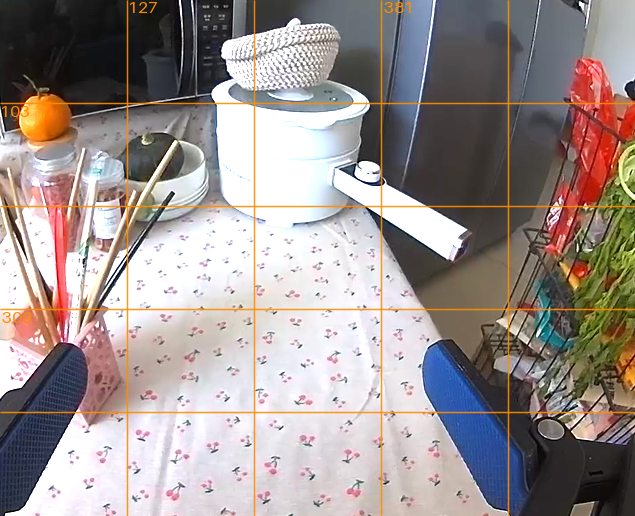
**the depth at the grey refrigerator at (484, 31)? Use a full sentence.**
The distance between the lens and the grey refrigerator at (484, 31) is 0.614 metres.

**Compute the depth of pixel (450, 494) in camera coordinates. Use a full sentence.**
Pixel (450, 494) is at a depth of 0.304 metres.

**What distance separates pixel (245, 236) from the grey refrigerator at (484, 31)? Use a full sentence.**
Going straight from pixel (245, 236) to the grey refrigerator at (484, 31) covers 0.566 metres.

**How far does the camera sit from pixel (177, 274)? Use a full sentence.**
Measured from the camera, pixel (177, 274) is 0.495 metres away.

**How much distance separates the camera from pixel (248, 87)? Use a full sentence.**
Pixel (248, 87) lies at roughly 0.536 metres from the camera.

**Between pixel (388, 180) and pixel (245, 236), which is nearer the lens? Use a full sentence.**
Pixel (245, 236) and pixel (388, 180) differ in depth, and the closer of them is pixel (245, 236).

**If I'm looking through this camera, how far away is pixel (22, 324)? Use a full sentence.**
Seen from the camera, pixel (22, 324) lies at a depth of 0.281 metres.

